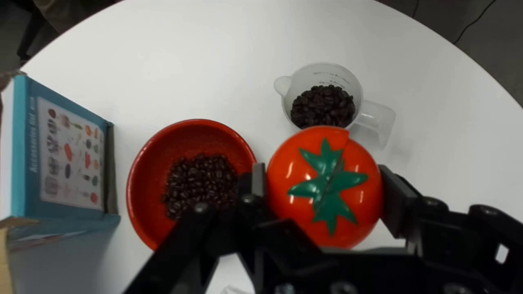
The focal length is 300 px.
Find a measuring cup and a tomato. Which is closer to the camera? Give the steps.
Measuring cup: at (374, 116), depth ≈ 37.9 cm
Tomato: at (325, 193), depth ≈ 13.0 cm
Comparison: 13.0 < 37.9
Answer: tomato
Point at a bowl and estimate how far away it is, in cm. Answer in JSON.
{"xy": [193, 137], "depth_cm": 38.9}
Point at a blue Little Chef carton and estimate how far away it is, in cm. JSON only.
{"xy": [57, 156], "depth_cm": 32.3}
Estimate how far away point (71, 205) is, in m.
0.326
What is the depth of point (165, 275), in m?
0.084
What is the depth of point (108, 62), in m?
0.489
